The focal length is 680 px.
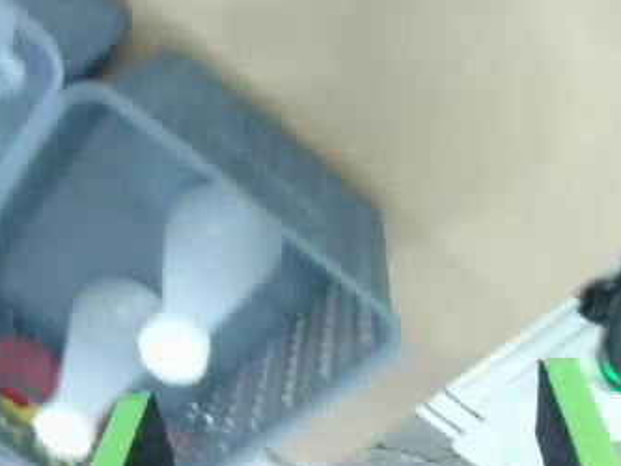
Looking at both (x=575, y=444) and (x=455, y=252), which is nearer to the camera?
(x=575, y=444)

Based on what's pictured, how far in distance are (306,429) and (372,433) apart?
58 millimetres

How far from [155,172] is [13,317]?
201mm

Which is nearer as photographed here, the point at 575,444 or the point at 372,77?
the point at 575,444

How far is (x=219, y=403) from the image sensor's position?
0.519 m

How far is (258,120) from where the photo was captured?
16.75 inches

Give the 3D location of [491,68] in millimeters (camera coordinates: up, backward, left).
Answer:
(103, -409, -115)

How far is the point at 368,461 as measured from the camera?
72.68 inches

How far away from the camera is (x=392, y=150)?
44.6cm

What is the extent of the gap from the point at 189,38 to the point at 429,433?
5.064 feet

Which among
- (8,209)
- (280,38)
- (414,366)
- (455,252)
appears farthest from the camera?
(414,366)

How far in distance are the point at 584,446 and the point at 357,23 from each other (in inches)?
13.59

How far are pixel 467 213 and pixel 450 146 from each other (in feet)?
0.171

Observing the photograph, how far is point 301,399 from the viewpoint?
410mm

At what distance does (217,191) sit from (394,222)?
12.5cm

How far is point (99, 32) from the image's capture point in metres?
0.362

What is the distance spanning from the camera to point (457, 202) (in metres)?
0.458

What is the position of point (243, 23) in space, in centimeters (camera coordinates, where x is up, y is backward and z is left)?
(13.3, -41.3, 4.2)

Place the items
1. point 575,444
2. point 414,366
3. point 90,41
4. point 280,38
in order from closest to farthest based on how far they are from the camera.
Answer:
1. point 575,444
2. point 90,41
3. point 280,38
4. point 414,366

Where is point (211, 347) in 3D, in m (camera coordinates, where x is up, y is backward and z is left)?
(-0.093, -0.540, 0.080)

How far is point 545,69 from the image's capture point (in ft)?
1.326

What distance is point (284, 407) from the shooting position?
1.382 ft

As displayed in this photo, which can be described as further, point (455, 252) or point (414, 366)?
point (414, 366)
